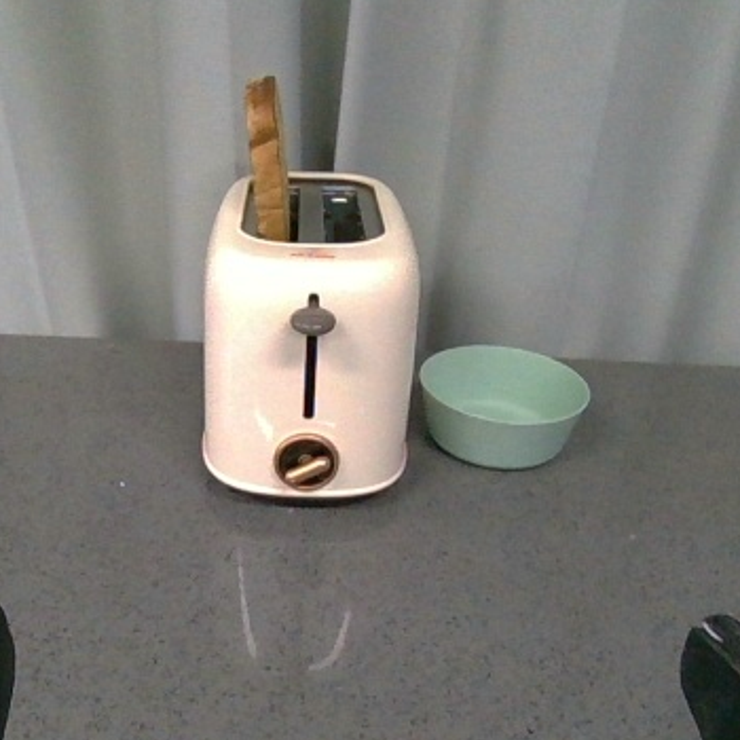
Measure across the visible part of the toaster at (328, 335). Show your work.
Real span: about 12.2 cm
Edge pixels: (205, 334), (414, 337)
Span in the image = sqrt((414 - 205)^2 + (337 - 334)^2) = 209 px
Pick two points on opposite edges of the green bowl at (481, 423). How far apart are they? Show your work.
Real span: about 11.4 cm
Edge pixels: (426, 407), (584, 407)
Span in the image = 584 - 426 = 158 px
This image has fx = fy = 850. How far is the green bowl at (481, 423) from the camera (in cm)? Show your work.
Distance = focal length * real span / span in the image = 850 * 11.4 / 158 = 61.3 cm
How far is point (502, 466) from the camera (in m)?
0.590
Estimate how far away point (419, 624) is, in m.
0.458
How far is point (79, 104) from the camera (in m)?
0.671
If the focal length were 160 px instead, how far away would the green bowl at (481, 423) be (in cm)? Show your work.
Distance = focal length * real span / span in the image = 160 * 11.4 / 158 = 11.5 cm
